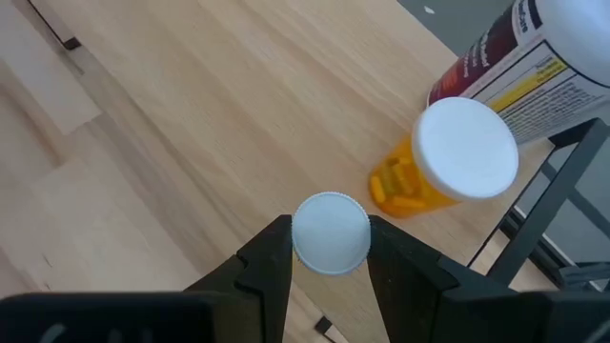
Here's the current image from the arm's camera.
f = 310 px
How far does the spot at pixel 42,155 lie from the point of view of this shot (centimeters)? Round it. 30 centimeters
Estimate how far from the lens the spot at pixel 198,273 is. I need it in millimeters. 290 millimeters
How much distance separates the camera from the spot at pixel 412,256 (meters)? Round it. 0.07 meters
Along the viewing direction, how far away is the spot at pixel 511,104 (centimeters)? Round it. 15 centimeters
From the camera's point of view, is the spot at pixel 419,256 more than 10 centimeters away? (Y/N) N
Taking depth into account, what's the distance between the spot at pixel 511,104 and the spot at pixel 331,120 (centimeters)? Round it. 10 centimeters
